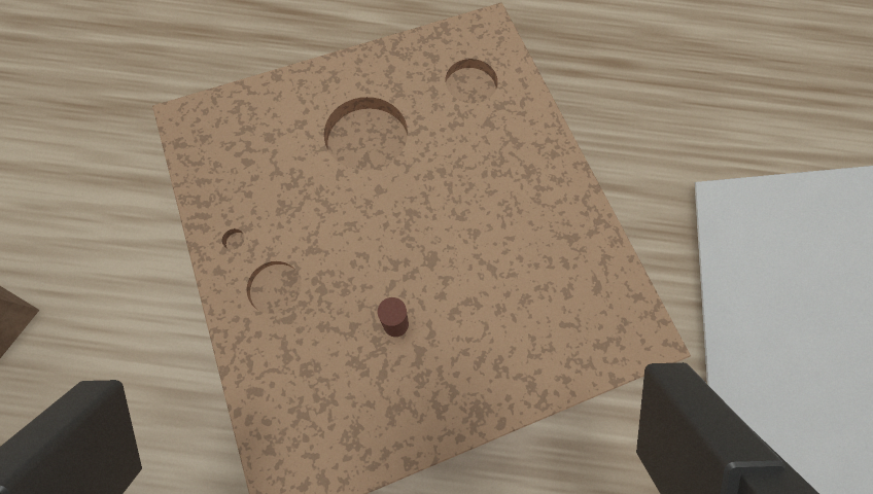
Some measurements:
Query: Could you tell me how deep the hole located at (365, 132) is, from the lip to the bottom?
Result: 0.8 centimetres.
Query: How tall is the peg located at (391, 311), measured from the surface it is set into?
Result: 2.4 centimetres.
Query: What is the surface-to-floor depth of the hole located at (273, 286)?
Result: 0.4 centimetres.
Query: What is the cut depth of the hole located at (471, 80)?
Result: 0.6 centimetres.
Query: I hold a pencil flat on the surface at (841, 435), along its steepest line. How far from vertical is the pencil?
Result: 63°.
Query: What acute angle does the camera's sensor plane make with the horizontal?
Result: 18°.
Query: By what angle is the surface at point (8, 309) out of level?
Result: 90°.
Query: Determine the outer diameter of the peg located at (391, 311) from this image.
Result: 0.9 centimetres.
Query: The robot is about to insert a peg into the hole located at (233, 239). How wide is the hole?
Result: 0.8 centimetres.
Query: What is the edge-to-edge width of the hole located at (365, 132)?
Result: 3.4 centimetres.
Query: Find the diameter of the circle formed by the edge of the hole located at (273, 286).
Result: 2.0 centimetres.
